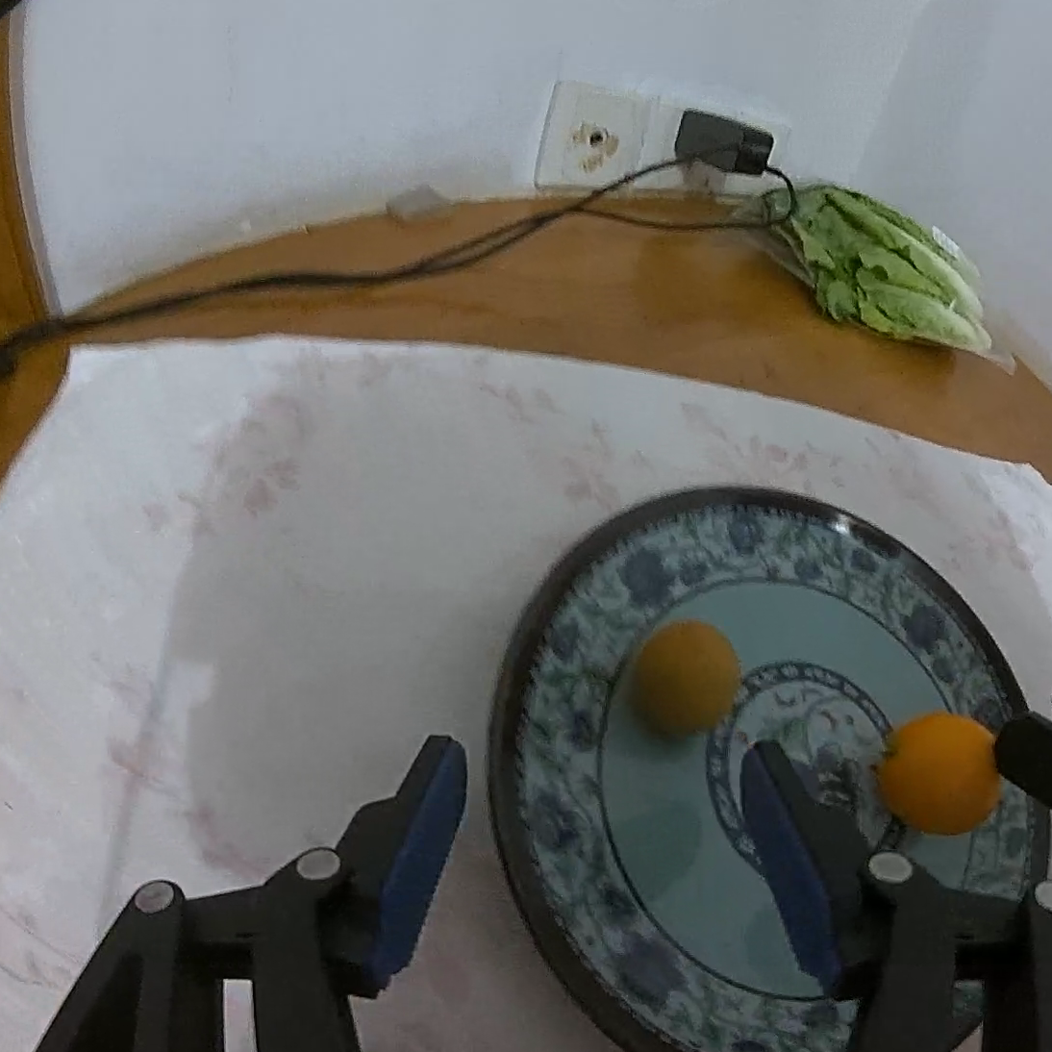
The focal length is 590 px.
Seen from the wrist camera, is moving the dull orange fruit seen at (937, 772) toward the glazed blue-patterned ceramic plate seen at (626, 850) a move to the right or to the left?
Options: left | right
left
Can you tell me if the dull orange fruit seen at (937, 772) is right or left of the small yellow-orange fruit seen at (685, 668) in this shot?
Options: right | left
right
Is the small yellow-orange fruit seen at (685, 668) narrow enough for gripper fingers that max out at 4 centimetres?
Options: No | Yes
Yes
